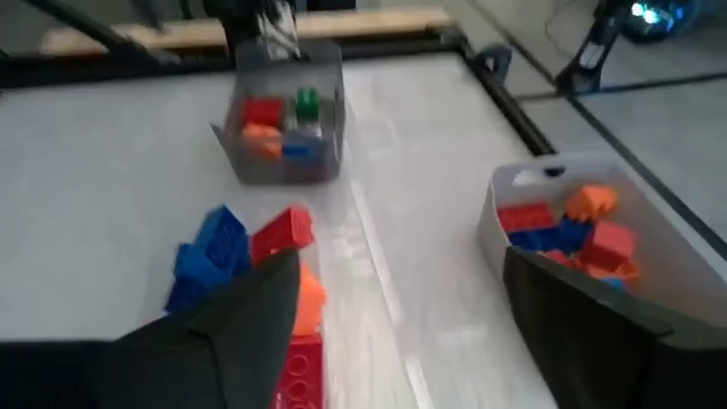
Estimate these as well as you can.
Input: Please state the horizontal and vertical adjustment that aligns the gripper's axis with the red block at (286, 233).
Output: Left 7.4 centimeters, then down 7.1 centimeters.
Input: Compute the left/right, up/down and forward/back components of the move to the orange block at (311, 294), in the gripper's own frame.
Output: Left 4.6 centimeters, then down 8.7 centimeters, then forward 11.4 centimeters.
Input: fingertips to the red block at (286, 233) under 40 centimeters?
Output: Yes.
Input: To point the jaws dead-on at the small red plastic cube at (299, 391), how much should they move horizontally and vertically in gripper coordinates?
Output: Left 5.2 centimeters, then down 13.7 centimeters.
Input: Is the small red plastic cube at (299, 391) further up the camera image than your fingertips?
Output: No.
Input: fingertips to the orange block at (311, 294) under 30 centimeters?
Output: Yes.
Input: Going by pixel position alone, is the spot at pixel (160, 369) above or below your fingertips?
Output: Below.
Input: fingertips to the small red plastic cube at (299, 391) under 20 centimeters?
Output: Yes.
